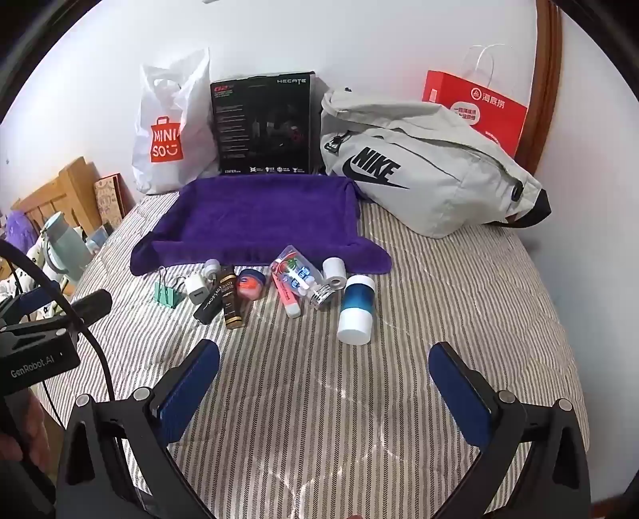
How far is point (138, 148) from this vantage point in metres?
0.397

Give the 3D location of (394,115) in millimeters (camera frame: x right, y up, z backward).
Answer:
(124, 275, -360)

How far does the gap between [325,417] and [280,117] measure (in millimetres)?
505

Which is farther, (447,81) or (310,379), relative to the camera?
(447,81)

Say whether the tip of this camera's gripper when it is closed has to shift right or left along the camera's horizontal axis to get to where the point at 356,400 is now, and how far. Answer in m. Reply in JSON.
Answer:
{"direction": "right", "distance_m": 0.030}

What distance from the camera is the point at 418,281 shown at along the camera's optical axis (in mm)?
324

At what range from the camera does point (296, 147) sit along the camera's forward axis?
46.8 centimetres

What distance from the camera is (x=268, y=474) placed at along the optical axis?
0.537 ft

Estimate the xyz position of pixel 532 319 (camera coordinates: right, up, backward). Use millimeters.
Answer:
(328, -75, -278)

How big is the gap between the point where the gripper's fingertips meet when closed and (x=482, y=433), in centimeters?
9.2

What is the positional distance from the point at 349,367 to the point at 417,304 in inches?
4.89

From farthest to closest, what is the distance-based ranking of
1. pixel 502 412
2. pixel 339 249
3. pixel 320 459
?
pixel 339 249 → pixel 320 459 → pixel 502 412

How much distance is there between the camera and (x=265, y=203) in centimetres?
43.4

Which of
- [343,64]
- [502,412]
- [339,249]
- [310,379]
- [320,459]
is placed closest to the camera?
[502,412]

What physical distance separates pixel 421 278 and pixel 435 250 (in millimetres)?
76

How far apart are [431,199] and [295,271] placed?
0.231 m

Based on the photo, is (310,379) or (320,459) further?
(310,379)

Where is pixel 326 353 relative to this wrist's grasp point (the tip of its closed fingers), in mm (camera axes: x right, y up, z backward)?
(1, -52, -125)

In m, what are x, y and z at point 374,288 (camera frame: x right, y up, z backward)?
(0.059, -0.021, -0.287)

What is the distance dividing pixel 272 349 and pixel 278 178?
33.1cm

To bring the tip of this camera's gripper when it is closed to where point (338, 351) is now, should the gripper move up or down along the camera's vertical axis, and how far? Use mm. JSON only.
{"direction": "down", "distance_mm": 51}

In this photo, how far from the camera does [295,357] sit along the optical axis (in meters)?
0.250

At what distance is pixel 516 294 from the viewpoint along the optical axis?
312mm

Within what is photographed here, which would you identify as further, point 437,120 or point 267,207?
point 267,207

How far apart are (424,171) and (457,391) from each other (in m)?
0.336

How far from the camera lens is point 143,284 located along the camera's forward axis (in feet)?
1.010

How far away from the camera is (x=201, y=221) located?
15.71 inches
